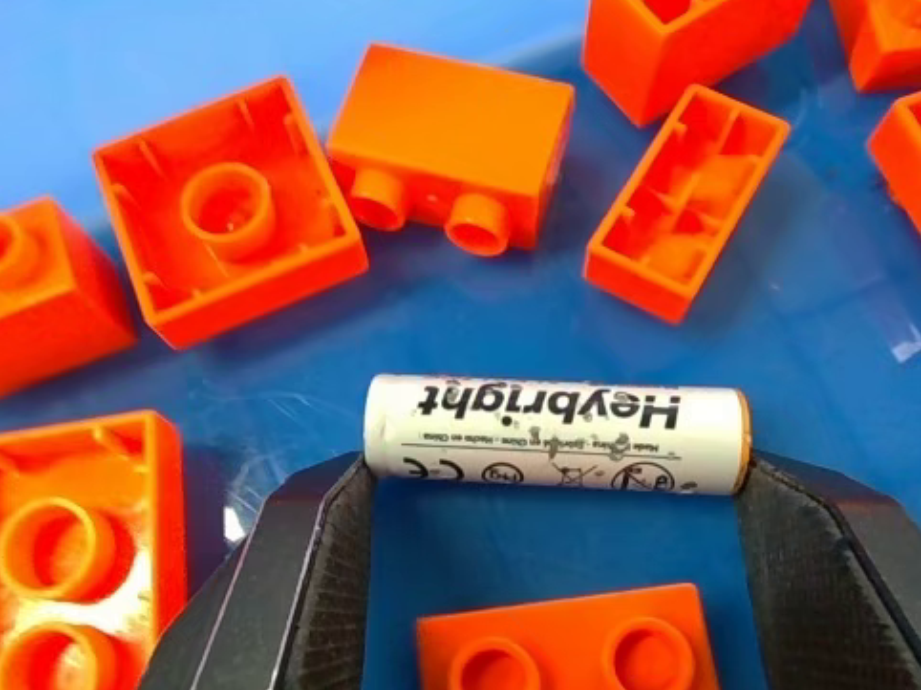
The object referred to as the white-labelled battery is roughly 50 mm long.
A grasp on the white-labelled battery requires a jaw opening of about 14 mm.
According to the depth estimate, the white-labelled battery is 99 mm from the camera.
